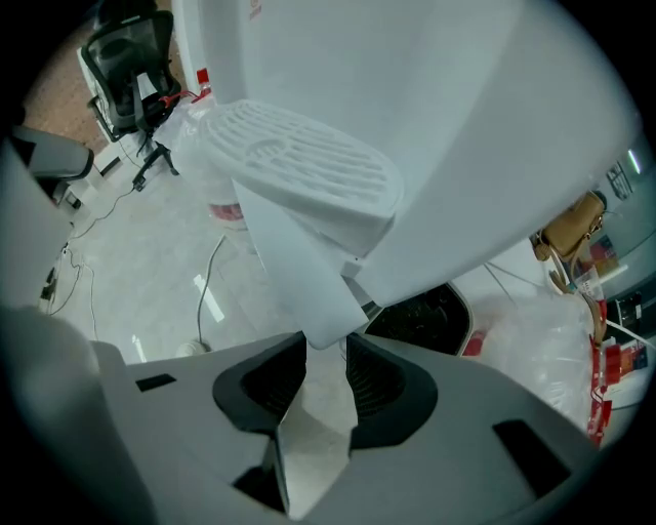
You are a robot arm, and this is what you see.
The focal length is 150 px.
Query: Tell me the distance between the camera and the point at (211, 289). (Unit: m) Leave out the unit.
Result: 0.446
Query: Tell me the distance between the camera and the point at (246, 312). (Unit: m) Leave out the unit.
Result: 0.430
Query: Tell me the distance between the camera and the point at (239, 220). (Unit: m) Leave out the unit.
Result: 0.351
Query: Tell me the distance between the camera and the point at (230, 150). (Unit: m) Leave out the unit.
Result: 0.076
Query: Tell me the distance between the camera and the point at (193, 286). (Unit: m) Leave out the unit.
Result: 0.442
